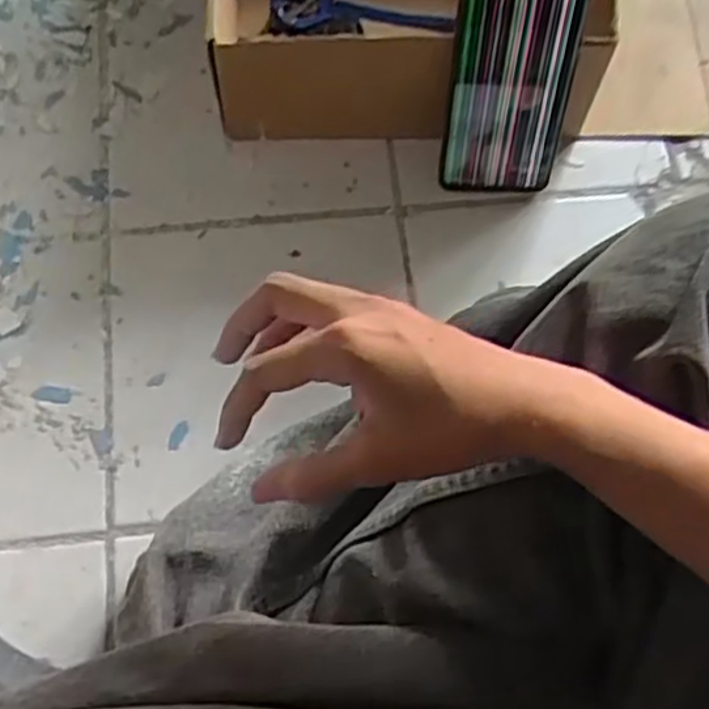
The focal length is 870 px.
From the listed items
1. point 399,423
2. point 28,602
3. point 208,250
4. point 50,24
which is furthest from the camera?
point 50,24

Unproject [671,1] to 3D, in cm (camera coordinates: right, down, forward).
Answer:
(24.2, -26.9, 66.1)

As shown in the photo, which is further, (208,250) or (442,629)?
(208,250)

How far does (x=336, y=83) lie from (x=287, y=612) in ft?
1.067

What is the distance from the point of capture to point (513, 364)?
0.337m

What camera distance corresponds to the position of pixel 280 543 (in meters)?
0.435

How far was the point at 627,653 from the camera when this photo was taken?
37.3cm

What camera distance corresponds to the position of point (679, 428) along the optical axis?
328mm

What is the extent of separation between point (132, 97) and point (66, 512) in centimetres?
30.1

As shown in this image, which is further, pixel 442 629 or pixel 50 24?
pixel 50 24

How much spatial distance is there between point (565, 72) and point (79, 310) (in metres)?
0.351

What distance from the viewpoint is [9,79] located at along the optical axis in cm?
64.1

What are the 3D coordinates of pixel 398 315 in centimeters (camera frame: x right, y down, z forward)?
(1.7, -1.5, 34.4)

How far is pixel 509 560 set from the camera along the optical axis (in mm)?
381

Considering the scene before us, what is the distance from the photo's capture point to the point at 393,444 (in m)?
0.331

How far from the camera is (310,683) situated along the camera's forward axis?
373 mm

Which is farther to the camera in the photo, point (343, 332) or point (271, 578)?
point (271, 578)

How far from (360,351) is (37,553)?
301 millimetres

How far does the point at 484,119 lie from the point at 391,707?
0.364m

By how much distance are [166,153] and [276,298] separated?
291 millimetres

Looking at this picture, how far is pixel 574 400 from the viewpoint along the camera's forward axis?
1.073 ft

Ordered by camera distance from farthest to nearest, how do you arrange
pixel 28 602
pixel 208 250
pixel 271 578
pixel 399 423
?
pixel 208 250, pixel 28 602, pixel 271 578, pixel 399 423

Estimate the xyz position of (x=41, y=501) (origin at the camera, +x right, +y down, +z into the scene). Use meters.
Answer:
(-0.191, 0.090, 0.533)
